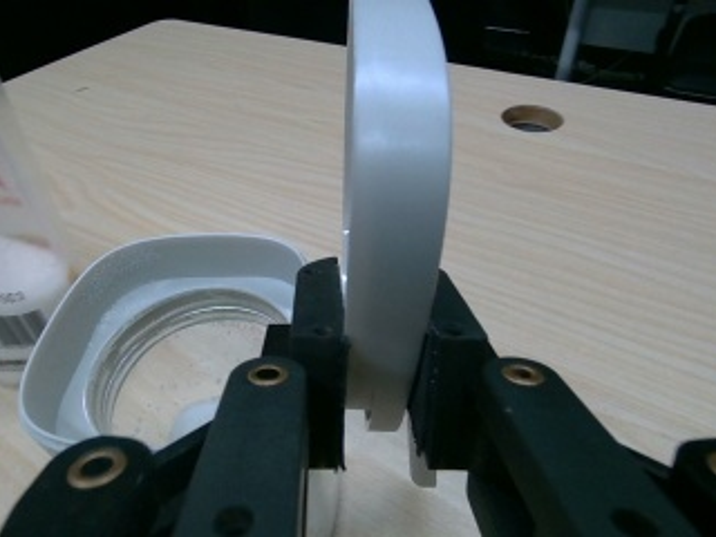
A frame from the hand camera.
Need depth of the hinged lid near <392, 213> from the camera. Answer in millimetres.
That's 70 millimeters.
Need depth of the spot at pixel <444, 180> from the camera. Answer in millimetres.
That's 69 millimeters.
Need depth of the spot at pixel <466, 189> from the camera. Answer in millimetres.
That's 347 millimeters.
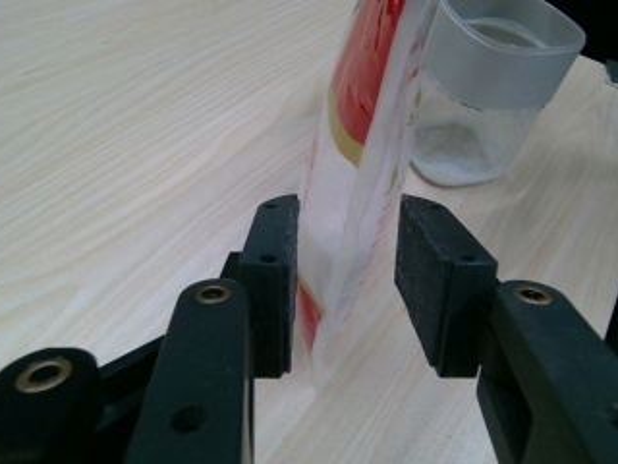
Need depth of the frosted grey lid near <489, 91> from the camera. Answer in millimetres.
That's 230 millimeters.
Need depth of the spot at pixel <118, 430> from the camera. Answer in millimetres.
That's 62 millimeters.
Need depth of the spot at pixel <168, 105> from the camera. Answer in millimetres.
That's 319 millimeters.
